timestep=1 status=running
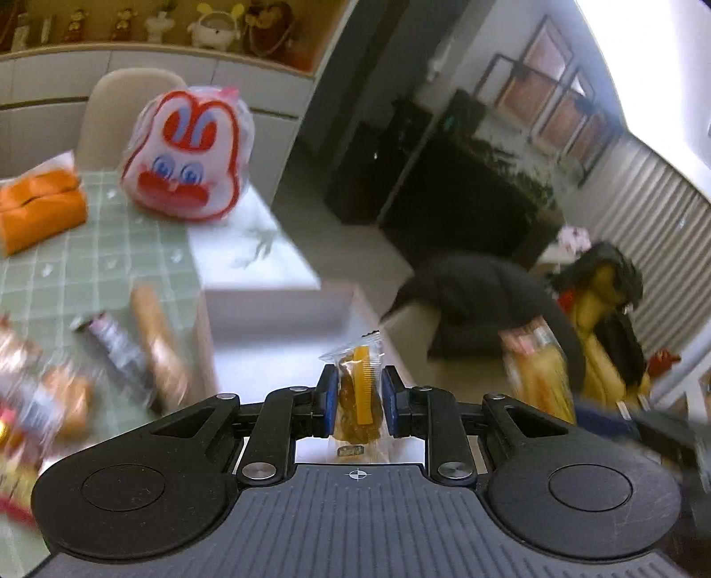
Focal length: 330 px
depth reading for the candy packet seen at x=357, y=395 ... 5.0 in
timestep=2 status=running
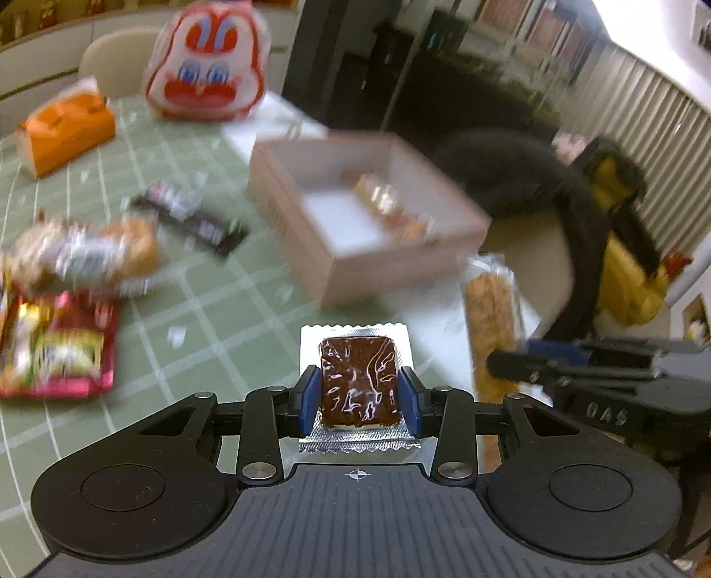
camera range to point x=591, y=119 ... 125.2 in
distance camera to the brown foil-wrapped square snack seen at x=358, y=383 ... 5.3 in
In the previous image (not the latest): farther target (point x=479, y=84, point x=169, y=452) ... point x=479, y=84
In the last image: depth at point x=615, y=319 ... 53.7 in
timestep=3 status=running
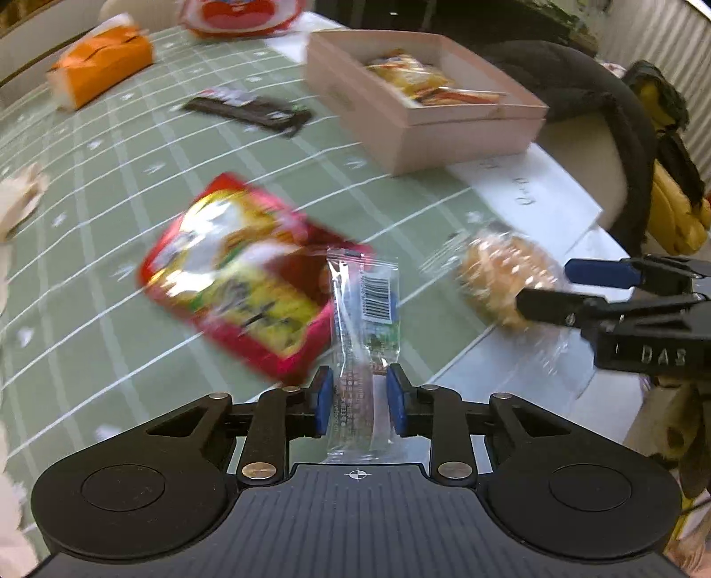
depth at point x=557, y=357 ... 8.0 in
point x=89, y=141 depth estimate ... 9.8 in
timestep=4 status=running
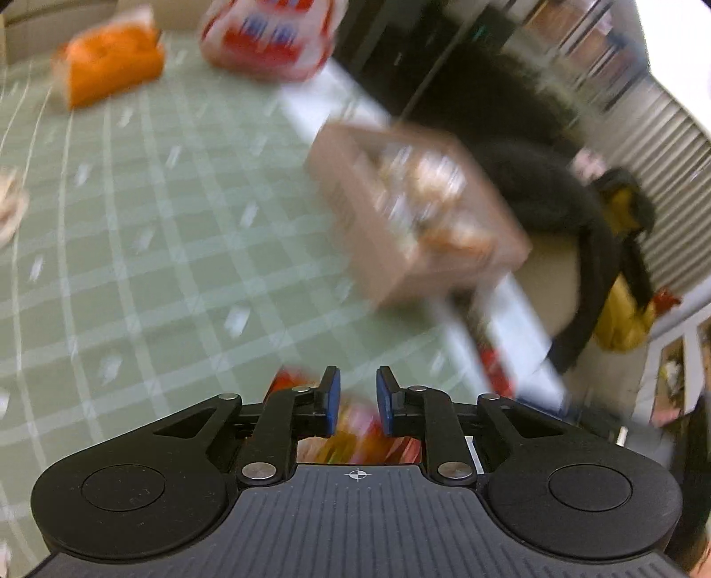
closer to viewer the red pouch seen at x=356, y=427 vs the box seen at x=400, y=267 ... the red pouch
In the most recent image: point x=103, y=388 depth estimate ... 6.5 in
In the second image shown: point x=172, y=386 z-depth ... 7.9 in
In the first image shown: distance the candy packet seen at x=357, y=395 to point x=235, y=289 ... 9.9 in
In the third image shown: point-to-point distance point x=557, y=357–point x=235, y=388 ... 8.4 in
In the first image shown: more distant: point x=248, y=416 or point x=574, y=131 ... point x=574, y=131
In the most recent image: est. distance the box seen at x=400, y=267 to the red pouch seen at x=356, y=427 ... 5.0 in
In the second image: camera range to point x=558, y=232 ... 22.2 in
